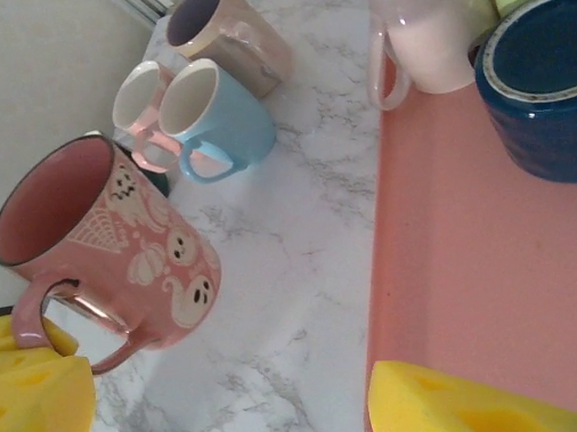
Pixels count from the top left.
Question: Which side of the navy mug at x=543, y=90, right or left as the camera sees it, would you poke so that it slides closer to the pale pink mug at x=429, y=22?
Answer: Right

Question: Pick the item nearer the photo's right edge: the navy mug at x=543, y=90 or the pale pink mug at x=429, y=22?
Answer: The navy mug

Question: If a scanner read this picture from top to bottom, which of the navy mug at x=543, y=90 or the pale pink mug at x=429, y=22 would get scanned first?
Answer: The pale pink mug

